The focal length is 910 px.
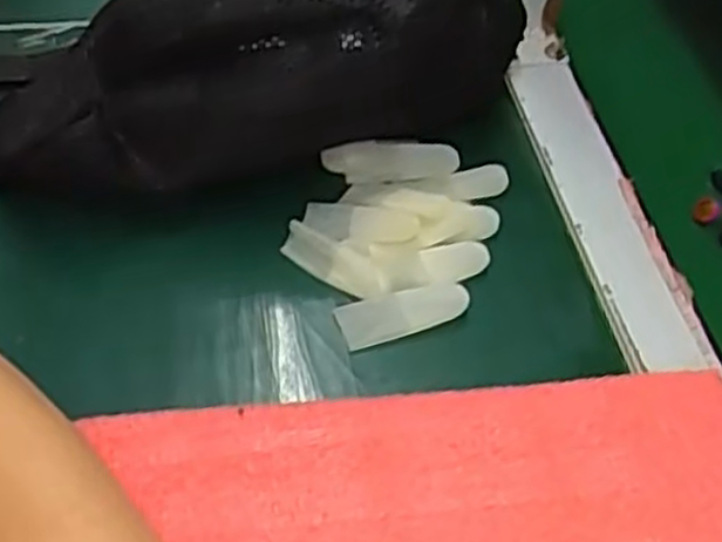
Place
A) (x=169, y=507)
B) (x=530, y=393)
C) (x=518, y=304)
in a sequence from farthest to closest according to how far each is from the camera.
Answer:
(x=518, y=304) → (x=530, y=393) → (x=169, y=507)

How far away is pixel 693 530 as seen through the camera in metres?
0.335

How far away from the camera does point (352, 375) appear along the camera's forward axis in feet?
1.268

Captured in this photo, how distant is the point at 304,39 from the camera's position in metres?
0.391

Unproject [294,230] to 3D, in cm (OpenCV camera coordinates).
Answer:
(-3.1, -1.9, 42.4)

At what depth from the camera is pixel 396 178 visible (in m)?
0.455

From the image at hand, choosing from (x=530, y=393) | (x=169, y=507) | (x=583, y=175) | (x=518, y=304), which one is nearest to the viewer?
(x=169, y=507)

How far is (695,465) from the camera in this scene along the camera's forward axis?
1.152 ft

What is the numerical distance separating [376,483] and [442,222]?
0.138 m

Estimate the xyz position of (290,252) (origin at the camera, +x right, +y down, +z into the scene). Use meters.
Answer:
(-0.033, -0.009, 0.425)

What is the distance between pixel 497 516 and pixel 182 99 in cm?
22.1

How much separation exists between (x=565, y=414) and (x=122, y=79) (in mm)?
239

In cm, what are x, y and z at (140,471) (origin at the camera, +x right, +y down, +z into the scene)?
(-8.3, 7.5, 34.1)

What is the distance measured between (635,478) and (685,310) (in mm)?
100

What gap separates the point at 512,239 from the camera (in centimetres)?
43.4

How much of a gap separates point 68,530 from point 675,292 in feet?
0.933

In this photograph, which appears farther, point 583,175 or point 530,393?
point 583,175

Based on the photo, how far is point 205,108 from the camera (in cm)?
40.5

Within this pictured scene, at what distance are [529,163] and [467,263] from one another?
3.30 inches

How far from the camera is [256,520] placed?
0.330 m

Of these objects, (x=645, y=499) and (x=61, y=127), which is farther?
(x=61, y=127)

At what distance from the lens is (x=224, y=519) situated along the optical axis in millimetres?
331

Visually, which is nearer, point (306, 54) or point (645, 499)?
point (645, 499)
